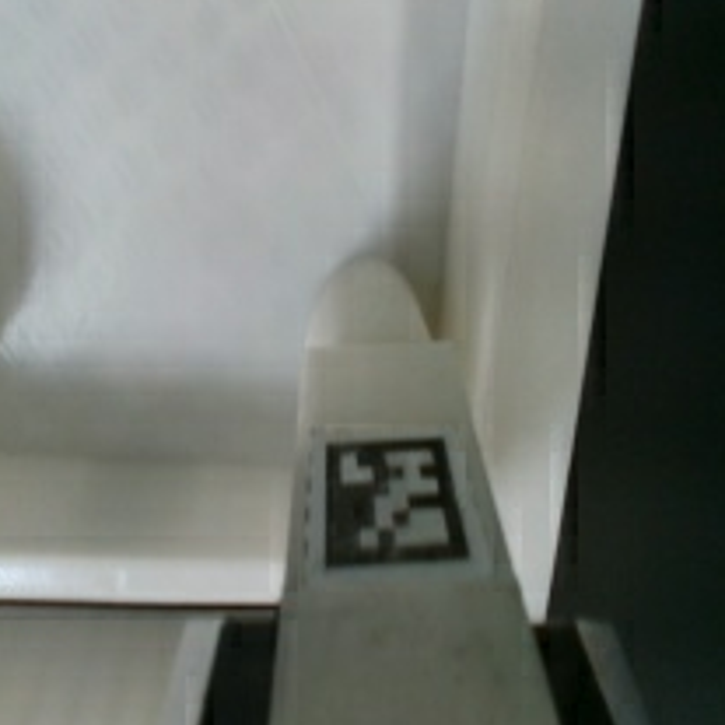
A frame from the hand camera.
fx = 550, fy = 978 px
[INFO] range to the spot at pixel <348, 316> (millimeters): 128
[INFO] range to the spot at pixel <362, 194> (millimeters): 135
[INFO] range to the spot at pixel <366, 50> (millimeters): 127
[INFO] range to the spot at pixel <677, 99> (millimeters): 138
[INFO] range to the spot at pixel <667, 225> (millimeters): 145
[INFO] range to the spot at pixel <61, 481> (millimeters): 143
